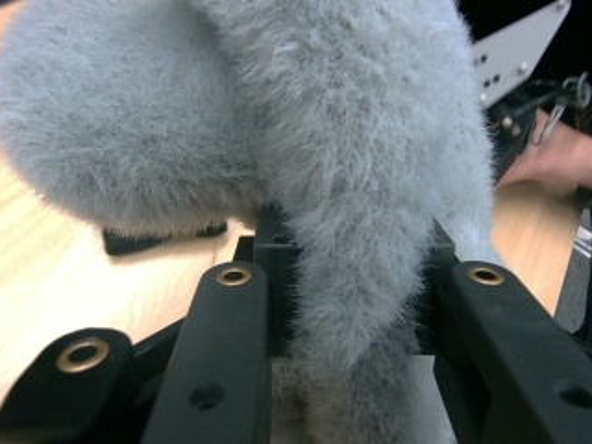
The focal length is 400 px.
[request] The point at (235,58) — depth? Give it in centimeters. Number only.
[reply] 8.7
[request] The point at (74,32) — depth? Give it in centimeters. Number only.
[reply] 9.5
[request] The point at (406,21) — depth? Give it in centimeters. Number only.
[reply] 8.3
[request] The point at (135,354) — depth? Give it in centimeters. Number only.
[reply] 6.6
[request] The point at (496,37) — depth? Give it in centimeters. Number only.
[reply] 28.5
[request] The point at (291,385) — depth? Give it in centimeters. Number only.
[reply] 8.8
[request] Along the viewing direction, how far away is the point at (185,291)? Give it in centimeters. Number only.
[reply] 30.0
